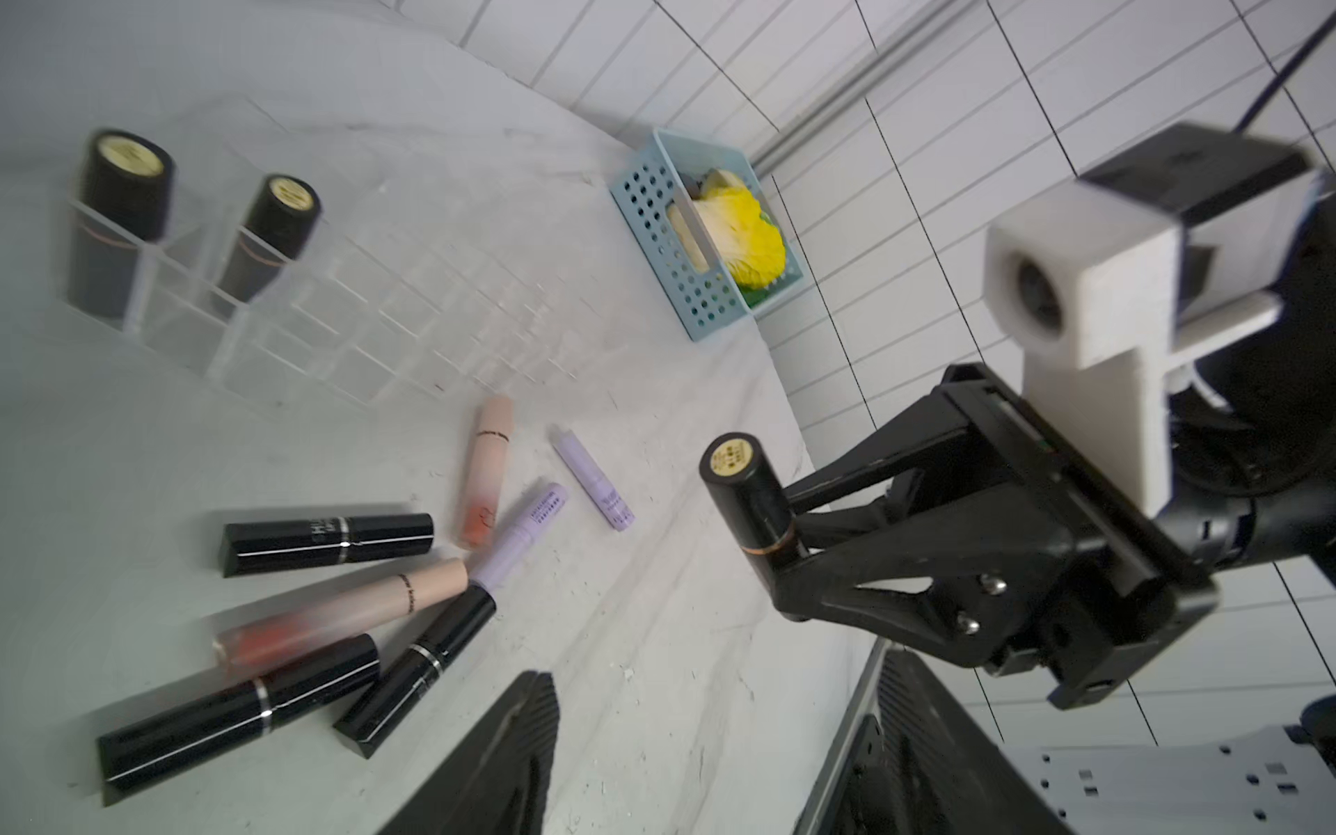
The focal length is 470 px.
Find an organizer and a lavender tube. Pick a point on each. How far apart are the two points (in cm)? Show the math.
Organizer: at (707, 300), depth: about 51.6 cm
Lavender tube: at (568, 444), depth: about 34.1 cm
Offset in the image plane: about 17.7 cm
Depth offset = 51.6 - 34.1 = 17.5 cm
Straight-line distance = sqrt(offset in the image plane^2 + depth offset^2) = sqrt(17.7^2 + 17.5^2) = 24.9 cm
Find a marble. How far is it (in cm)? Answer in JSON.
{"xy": [702, 691], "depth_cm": 37.7}
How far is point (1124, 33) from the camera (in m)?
0.548
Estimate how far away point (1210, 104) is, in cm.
51.7
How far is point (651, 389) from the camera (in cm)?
46.5
